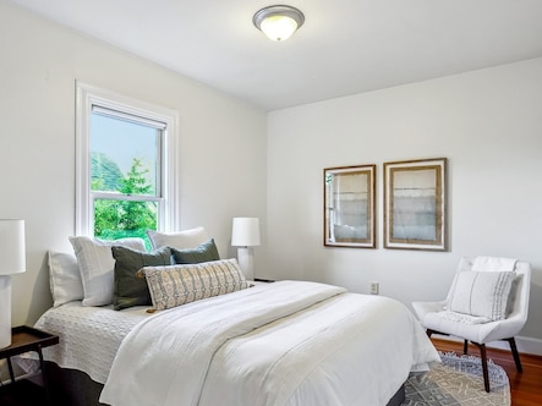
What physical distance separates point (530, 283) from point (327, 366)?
2537 millimetres

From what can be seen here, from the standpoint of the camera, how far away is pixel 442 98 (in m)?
3.73

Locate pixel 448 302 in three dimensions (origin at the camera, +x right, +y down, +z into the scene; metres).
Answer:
(1.49, 0.84, 3.11)

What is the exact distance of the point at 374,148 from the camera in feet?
13.4

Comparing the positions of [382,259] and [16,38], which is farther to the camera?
[382,259]

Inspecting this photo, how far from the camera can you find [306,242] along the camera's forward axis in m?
4.51

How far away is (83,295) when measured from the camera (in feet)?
8.09

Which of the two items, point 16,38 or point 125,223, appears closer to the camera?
point 16,38

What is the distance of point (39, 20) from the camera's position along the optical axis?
8.62ft

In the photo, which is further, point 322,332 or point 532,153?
point 532,153

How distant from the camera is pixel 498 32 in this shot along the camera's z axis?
2.89 metres

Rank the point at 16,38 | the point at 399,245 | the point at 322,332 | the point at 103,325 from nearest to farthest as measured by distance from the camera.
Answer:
the point at 322,332, the point at 103,325, the point at 16,38, the point at 399,245

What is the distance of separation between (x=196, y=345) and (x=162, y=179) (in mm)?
2215

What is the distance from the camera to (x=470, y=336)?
101 inches

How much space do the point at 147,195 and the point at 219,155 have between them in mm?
1021

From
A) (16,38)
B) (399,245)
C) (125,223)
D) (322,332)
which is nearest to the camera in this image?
(322,332)

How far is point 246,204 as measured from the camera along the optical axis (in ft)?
14.7

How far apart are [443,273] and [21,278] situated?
3565 mm

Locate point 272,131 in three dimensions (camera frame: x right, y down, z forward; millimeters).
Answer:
(12, -912, 4840)

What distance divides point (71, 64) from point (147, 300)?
72.6 inches

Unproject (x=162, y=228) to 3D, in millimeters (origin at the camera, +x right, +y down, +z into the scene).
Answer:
(-1029, 241, 3484)

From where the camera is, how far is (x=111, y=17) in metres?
2.66

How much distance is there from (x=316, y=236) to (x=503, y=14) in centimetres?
269
